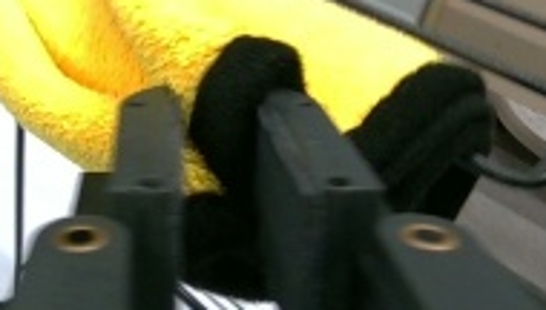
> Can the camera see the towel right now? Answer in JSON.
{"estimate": true}
